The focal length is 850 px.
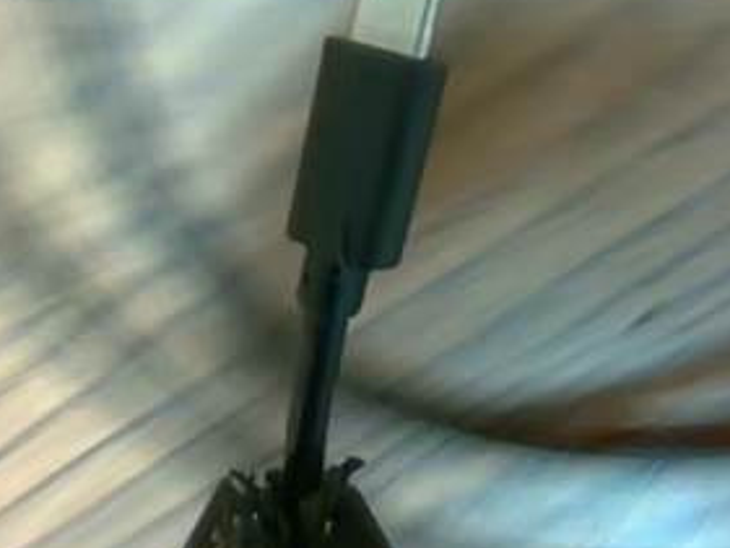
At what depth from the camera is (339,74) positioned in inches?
3.29

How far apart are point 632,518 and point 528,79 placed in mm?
73

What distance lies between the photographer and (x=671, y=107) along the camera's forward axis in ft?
0.395

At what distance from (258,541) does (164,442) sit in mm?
80

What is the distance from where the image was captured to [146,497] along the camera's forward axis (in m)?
0.157

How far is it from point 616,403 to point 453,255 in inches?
1.36

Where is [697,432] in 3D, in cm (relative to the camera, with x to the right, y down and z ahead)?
(5.1, 2.4, 13.5)

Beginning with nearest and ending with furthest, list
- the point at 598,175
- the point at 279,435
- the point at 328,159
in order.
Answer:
the point at 328,159 < the point at 598,175 < the point at 279,435

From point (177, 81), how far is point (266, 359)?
4.9 centimetres

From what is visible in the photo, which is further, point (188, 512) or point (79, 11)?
point (188, 512)

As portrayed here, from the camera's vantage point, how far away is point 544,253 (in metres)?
0.130

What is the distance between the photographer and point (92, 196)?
140 mm

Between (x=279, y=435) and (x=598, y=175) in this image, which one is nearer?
(x=598, y=175)

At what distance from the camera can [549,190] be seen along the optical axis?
0.417 feet

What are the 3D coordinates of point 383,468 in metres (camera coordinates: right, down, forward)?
(0.003, 0.033, 0.147)

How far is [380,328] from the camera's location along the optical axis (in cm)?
13.8

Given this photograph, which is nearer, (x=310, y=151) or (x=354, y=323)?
(x=310, y=151)

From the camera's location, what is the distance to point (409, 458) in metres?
0.145

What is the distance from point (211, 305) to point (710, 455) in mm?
83

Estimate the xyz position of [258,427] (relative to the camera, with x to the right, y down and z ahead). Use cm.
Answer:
(-1.9, 2.7, 14.8)

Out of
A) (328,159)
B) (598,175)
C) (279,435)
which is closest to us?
(328,159)

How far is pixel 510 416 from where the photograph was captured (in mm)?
140
